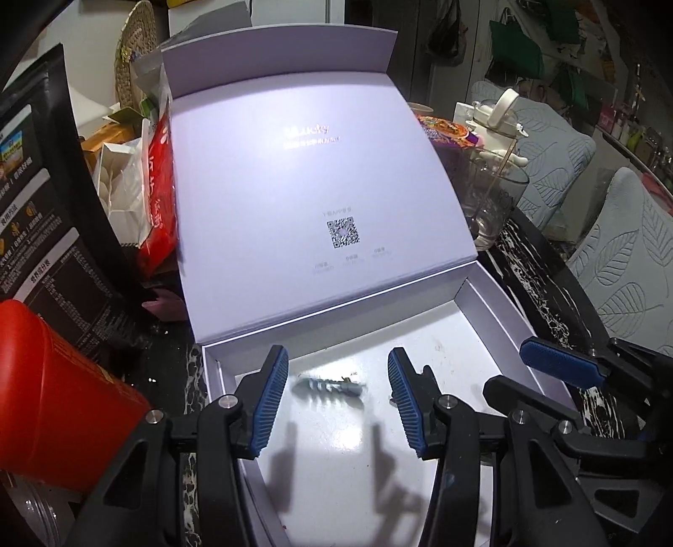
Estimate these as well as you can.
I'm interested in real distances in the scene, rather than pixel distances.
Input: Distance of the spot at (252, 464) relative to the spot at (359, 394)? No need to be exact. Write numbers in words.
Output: four inches
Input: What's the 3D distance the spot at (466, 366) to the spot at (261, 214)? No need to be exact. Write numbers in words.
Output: eight inches
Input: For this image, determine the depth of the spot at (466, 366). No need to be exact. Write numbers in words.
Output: eight inches
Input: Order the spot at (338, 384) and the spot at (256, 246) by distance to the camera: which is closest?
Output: the spot at (256, 246)
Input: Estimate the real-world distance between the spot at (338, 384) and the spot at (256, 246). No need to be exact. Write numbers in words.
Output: five inches
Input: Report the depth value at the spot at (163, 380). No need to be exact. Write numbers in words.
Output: seven inches
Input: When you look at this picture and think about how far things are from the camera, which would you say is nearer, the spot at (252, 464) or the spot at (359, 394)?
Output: the spot at (252, 464)
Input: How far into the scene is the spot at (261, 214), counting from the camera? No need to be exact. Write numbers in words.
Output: six inches
